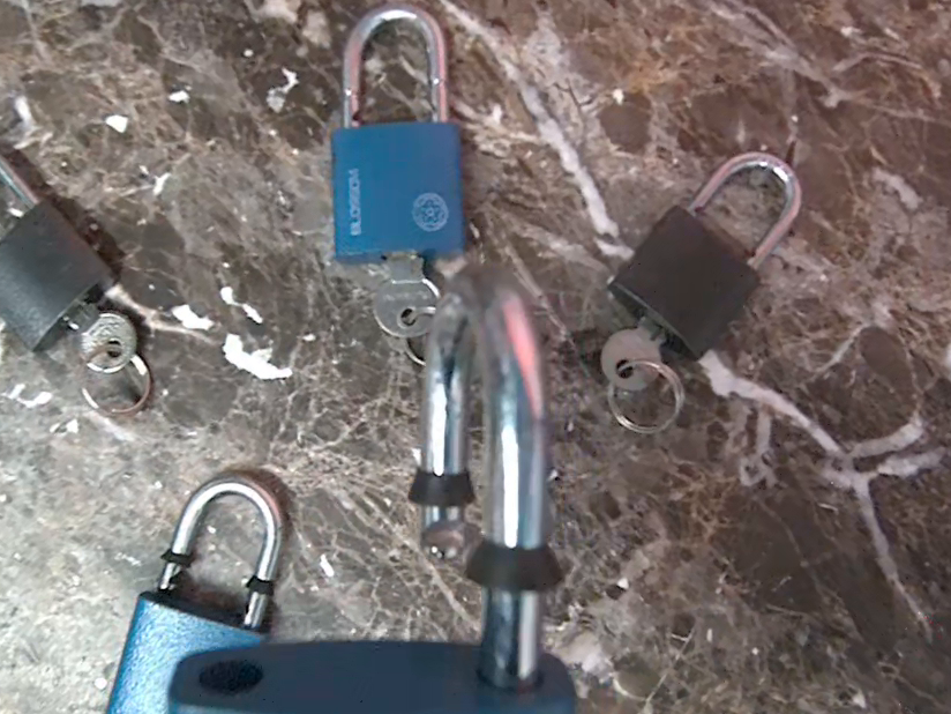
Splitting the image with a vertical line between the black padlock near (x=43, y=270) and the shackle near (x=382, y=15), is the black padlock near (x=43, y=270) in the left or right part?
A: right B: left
B: left
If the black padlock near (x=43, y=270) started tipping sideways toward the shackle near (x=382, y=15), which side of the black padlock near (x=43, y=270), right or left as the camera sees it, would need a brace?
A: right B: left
A: right
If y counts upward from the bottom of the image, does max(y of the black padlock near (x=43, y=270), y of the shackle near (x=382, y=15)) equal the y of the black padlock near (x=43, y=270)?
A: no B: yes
A: no
